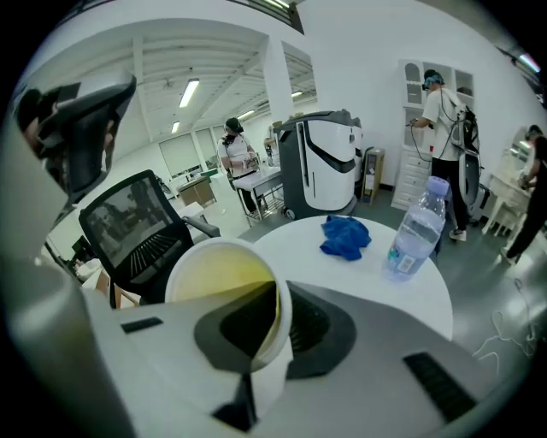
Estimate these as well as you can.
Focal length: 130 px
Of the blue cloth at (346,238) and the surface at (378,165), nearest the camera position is the blue cloth at (346,238).
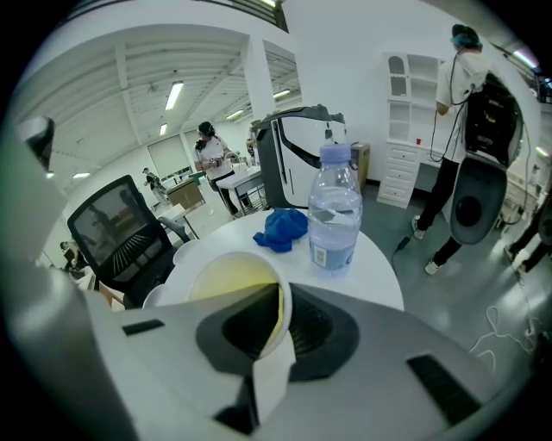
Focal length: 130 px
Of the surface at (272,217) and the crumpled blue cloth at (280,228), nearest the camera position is the crumpled blue cloth at (280,228).
